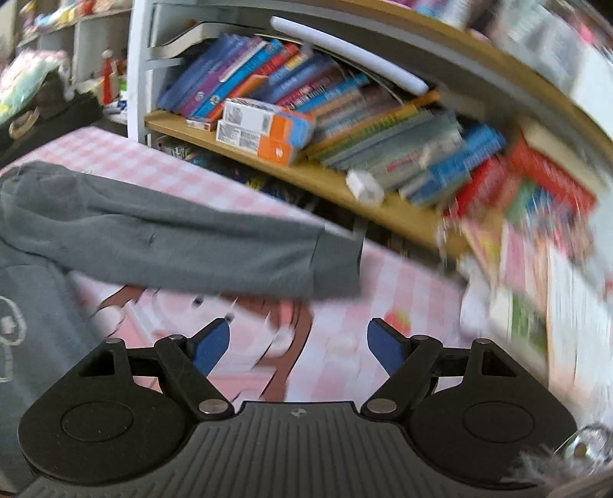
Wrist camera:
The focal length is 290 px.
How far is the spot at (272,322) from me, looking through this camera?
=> Approx. 28.1 centimetres
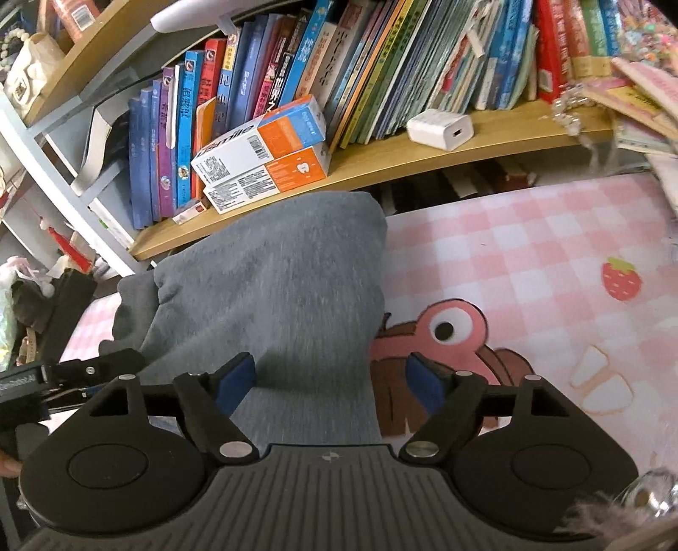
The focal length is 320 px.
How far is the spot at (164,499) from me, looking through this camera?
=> Approx. 3.9 centimetres
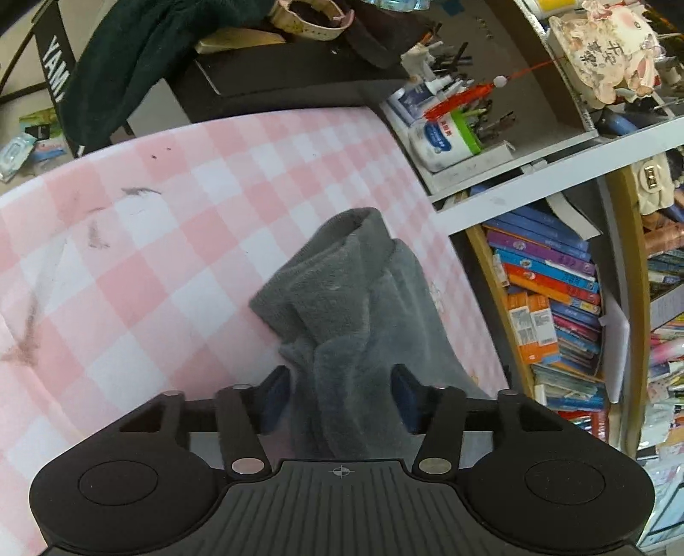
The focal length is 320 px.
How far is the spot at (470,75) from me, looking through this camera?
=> Approx. 47.6 centimetres
